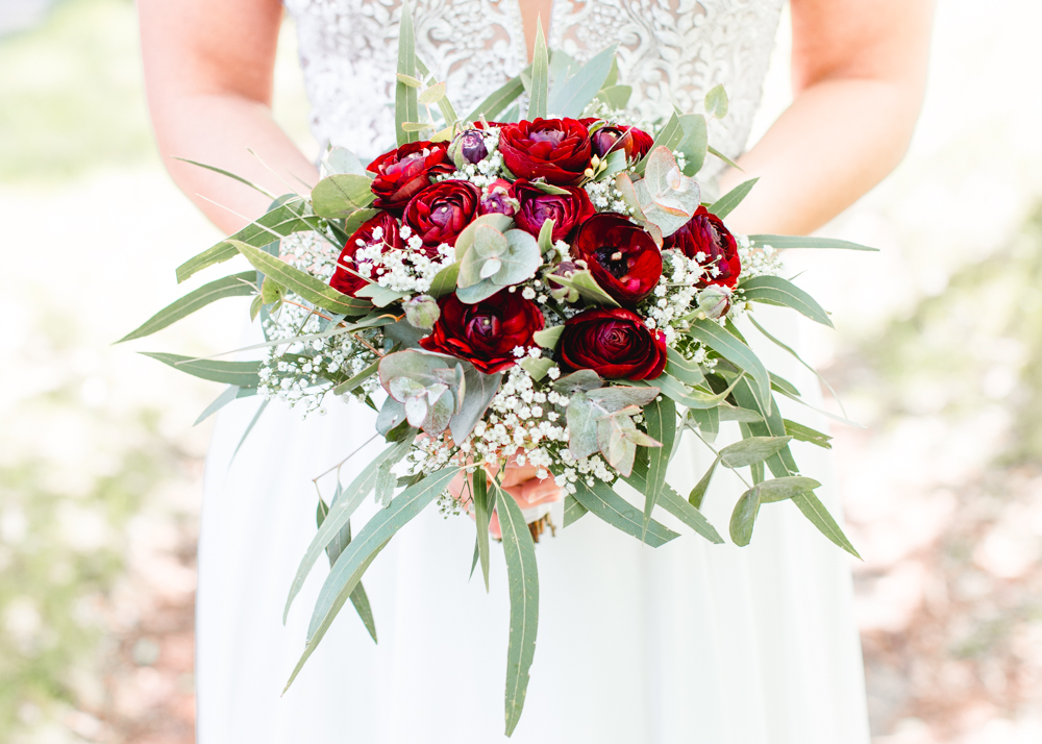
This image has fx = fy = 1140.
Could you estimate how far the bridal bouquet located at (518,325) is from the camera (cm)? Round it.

Its depth is about 57 cm.

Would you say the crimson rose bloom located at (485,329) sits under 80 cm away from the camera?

yes

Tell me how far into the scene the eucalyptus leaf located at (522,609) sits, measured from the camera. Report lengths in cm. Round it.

The eucalyptus leaf located at (522,609) sits about 59 cm away.

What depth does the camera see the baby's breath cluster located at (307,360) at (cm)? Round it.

That's 63 cm.

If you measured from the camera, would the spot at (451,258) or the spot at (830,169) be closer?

The spot at (451,258), by the look of it.

